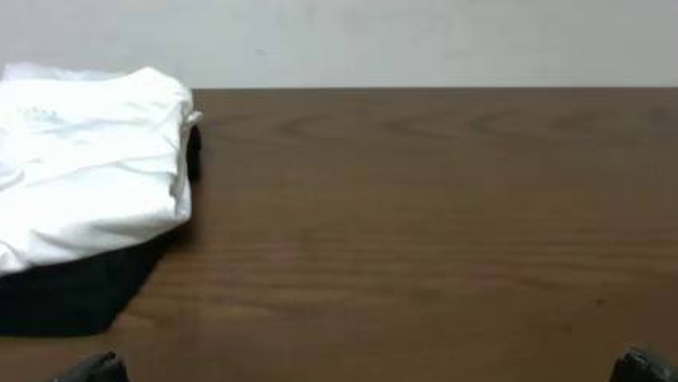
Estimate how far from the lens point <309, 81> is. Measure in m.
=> About 0.606 meters
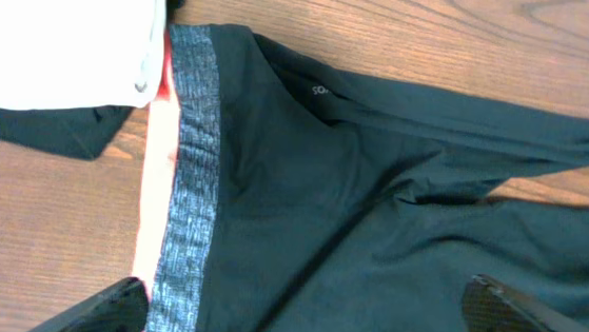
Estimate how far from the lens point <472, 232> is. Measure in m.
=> About 0.322 meters
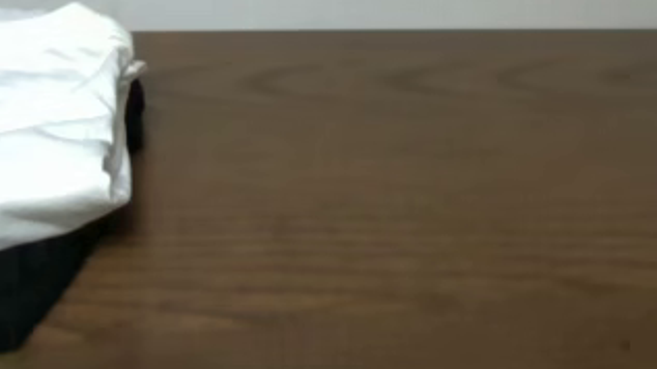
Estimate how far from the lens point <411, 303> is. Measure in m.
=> About 0.339 meters
